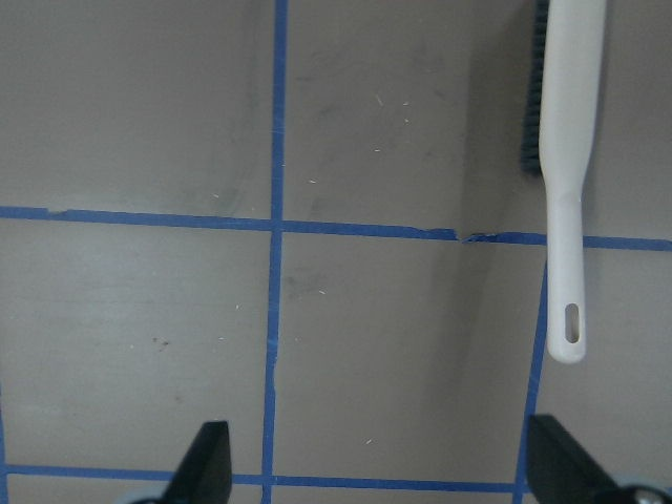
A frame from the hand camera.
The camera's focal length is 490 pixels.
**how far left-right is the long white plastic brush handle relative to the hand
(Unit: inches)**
right 5.8

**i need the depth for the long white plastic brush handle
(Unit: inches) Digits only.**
13.1

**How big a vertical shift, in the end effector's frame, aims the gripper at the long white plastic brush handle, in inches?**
up 7.5

